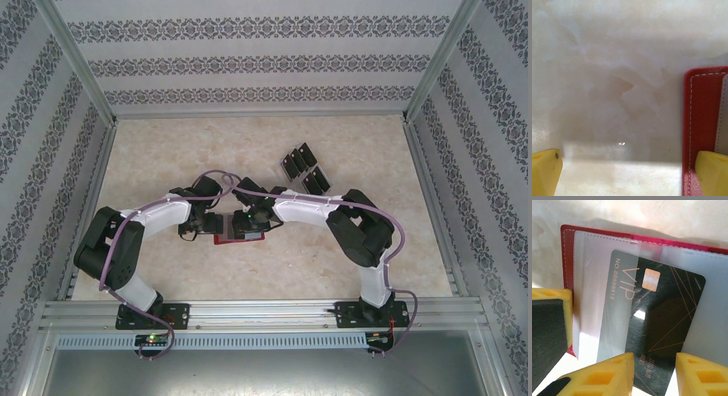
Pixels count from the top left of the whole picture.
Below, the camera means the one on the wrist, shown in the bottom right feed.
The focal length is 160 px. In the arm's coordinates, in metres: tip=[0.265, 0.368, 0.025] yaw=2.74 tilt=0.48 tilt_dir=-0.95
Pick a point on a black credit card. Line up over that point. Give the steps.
Black credit card: pixel (662, 318)
Going straight down, the gripper lands at: (659, 354)
Error right in the image ≈ 0.002 m
Error up in the image ≈ 0.024 m
Image right, in the arm's axes = (cos(yaw), sin(yaw)) = (cos(2.74), sin(2.74)) = (-0.920, 0.391)
Image up, in the arm's axes = (-sin(yaw), cos(yaw)) = (-0.391, -0.920)
Move = error right · image right + error up · image up = 0.002 · (-0.920, 0.391) + 0.024 · (-0.391, -0.920) = (-0.011, -0.021) m
New position = tip + move = (0.265, 0.368) + (-0.011, -0.021) = (0.254, 0.347) m
Length of the move = √((-0.011)² + (-0.021)²) = 0.024 m
Lined up to begin with (within 0.02 m)? 0.024 ≥ 0.02, so no
